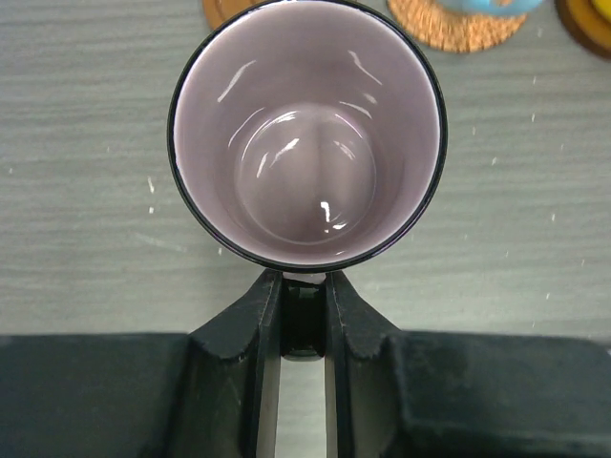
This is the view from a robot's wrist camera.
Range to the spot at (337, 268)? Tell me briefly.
4.4 inches, roughly.

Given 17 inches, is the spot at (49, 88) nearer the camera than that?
yes

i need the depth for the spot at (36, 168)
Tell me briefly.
Its depth is about 10.2 inches.

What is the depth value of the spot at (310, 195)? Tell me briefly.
Close to 6.1 inches.

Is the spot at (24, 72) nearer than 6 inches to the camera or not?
no

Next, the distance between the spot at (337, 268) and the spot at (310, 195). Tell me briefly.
The distance is about 2.0 inches.

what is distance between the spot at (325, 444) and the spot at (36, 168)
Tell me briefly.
My estimate is 10.6 inches.

